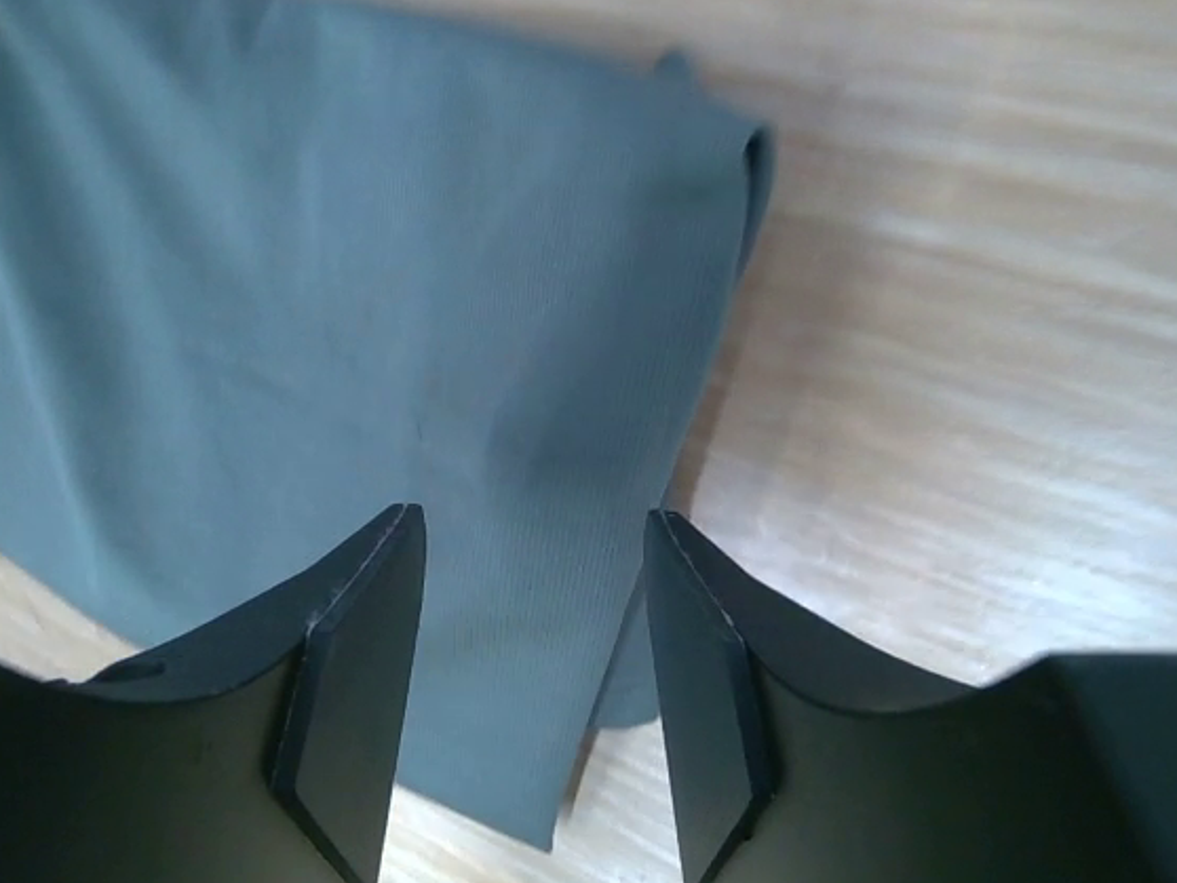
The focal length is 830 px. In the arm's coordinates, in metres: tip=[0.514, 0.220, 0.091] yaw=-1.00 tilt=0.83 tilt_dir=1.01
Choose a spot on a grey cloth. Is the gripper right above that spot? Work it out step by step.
Grey cloth: at (323, 262)
Where the gripper would land: (634, 464)
Error right in the image ≈ -0.093 m
Error up in the image ≈ 0.050 m
Image right, in the arm's axes = (cos(yaw), sin(yaw)) = (cos(-1.00), sin(-1.00)) = (0.540, -0.841)
Image up, in the arm's axes = (-sin(yaw), cos(yaw)) = (0.841, 0.540)
Move = error right × image right + error up × image up = -0.093 × (0.540, -0.841) + 0.050 × (0.841, 0.540) = (-0.008, 0.105) m
Goal = tip + move = (0.514, 0.220) + (-0.008, 0.105) = (0.506, 0.325) m
Length of the move = √((-0.008)² + 0.105²) = 0.105 m
Lined up (within 0.02 m)? 0.105 ≥ 0.02, so no
